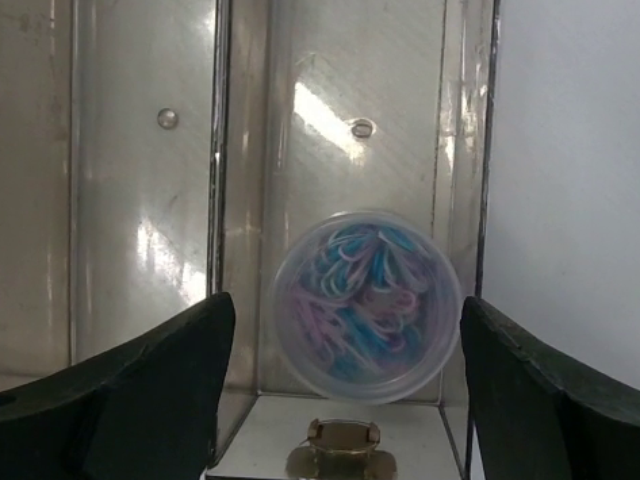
Seen from the camera, the point at <222, 50> lies at a depth of 21 cm.
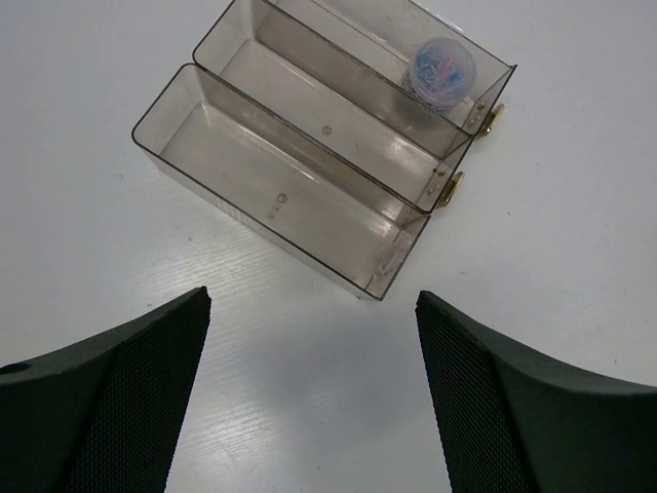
Seen from the camera, the point at <209, 389> lies at a depth of 34 cm.
